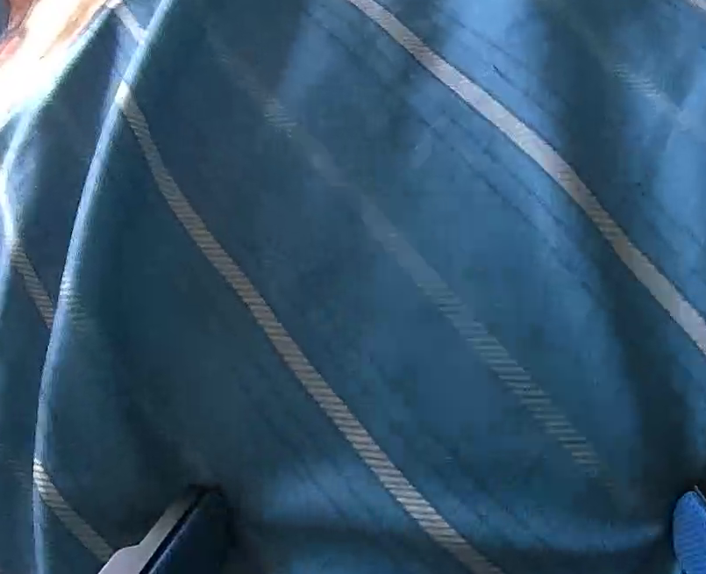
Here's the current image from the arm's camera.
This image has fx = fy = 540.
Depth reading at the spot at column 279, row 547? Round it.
10 cm.
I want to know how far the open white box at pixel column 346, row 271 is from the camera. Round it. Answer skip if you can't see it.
skip
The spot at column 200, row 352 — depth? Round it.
11 cm.
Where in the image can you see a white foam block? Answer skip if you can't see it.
skip
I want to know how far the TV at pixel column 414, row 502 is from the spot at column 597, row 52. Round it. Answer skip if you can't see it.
skip
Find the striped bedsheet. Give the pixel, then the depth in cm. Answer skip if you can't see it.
column 490, row 171, 10 cm
